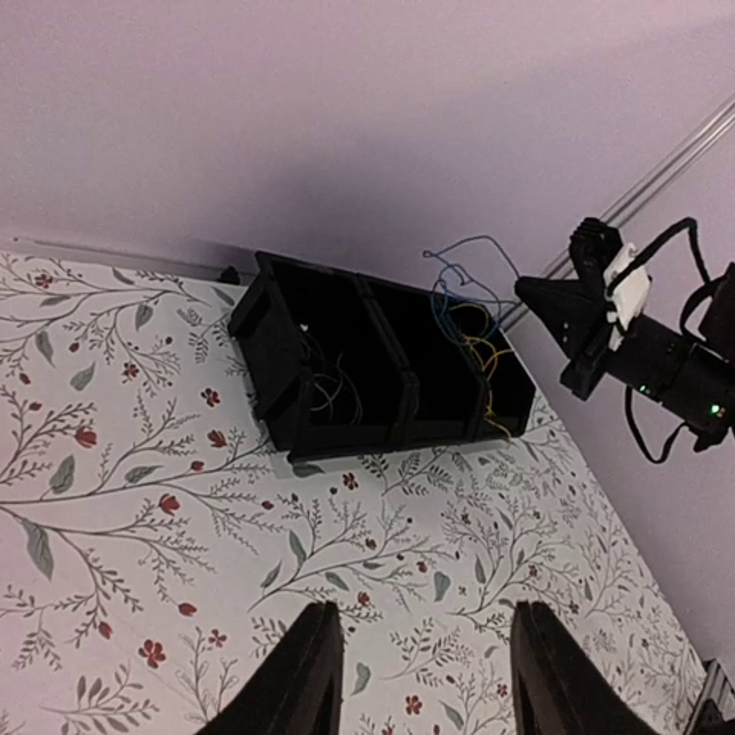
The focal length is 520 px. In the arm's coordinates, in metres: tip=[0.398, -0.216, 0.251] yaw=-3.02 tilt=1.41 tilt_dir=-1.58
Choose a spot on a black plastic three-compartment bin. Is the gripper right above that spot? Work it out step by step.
Black plastic three-compartment bin: at (323, 333)
Going straight down, the gripper lands at: (134, 726)
Gap right in the picture ≈ 0.043 m
Gap up in the picture ≈ 0.377 m
Picture right, in the arm's axes = (cos(yaw), sin(yaw)) = (cos(-3.02), sin(-3.02)) = (-0.993, -0.121)
Picture up, in the arm's axes = (-sin(yaw), cos(yaw)) = (0.121, -0.993)
Move = gap right × picture right + gap up × picture up = 0.043 × (-0.993, -0.121) + 0.377 × (0.121, -0.993) = (0.003, -0.380) m
Goal = tip + move = (0.398, -0.216) + (0.003, -0.380) = (0.401, -0.596) m
Distance to move = √(0.003² + (-0.380)²) = 0.380 m
Lined up (within 0.02 m)? 0.380 ≥ 0.02, so no
